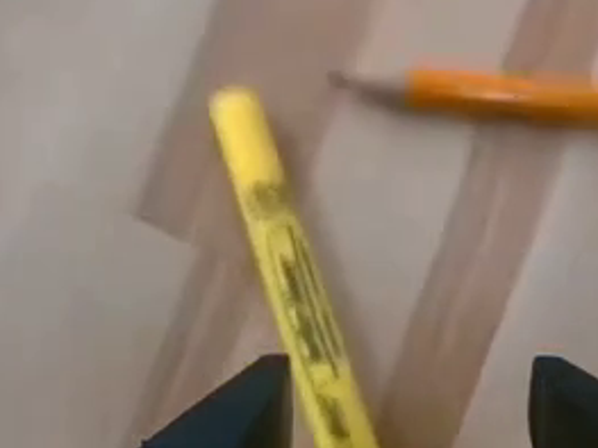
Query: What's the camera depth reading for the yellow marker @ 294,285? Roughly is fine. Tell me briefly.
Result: Looks like 133 mm.
